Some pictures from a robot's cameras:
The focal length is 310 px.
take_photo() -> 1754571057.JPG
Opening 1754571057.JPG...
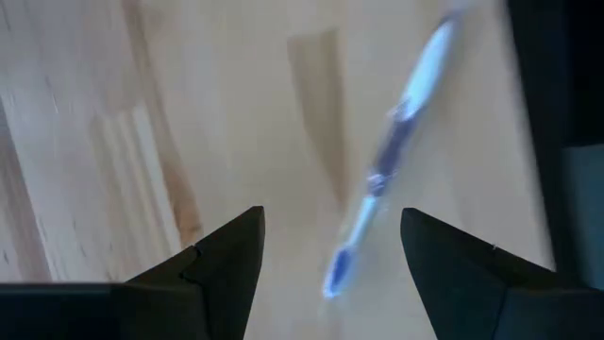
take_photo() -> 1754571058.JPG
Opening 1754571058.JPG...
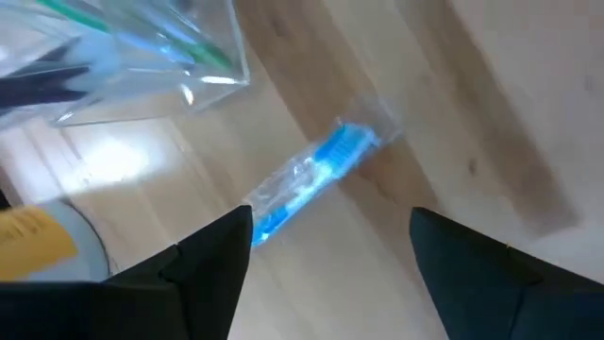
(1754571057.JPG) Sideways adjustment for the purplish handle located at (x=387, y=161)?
Right 4.5 cm
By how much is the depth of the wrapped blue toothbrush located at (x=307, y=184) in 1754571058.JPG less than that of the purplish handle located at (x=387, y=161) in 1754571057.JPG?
3.3 cm
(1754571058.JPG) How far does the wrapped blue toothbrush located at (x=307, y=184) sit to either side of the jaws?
Left 0.9 cm
